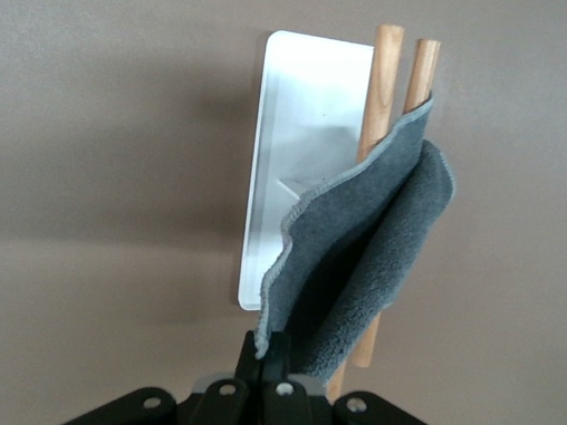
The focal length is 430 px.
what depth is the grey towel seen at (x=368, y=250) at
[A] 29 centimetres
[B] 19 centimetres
B
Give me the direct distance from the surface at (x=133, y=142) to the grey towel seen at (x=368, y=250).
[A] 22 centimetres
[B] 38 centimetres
A
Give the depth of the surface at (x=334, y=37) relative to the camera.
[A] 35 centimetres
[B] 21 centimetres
A
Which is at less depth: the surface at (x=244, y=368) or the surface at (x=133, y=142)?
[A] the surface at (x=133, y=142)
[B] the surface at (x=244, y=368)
B
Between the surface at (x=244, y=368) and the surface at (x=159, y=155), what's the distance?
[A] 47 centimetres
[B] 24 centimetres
B
